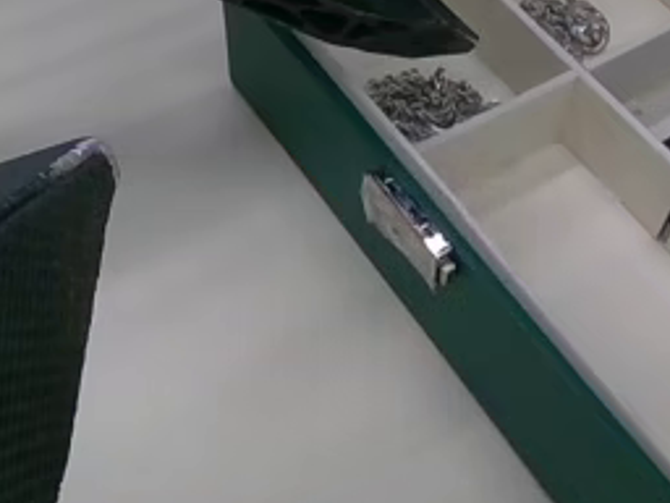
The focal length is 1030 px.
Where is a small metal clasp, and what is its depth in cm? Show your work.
Location: (393, 213)
Edge pixels: (362, 178), (452, 277)
Size in the image = sqrt((452 - 362)^2 + (277 - 178)^2) = 134 px
Physical size ≈ 3.7 cm
Distance from the camera = focal length * physical size / size in the image = 1030 * 3.7 / 134 = 28.4 cm
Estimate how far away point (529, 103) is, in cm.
32.5
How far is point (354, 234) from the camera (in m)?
0.324
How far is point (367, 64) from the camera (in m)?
0.372
